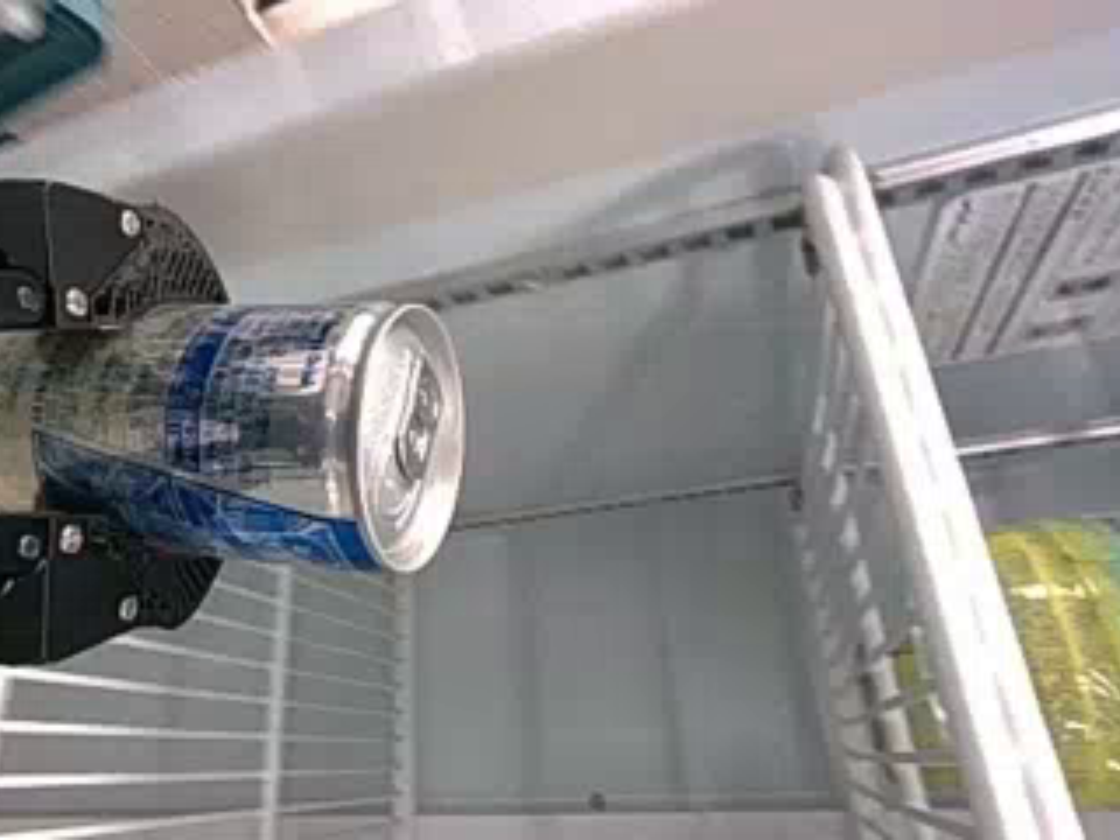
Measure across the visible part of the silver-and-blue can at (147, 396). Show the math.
Real size ~ 4.5 cm
Edges: (147, 316), (147, 537)
Apparent size = 537 - 316 = 221 px
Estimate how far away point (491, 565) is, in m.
0.570
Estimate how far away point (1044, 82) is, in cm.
20.3
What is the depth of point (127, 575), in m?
0.155
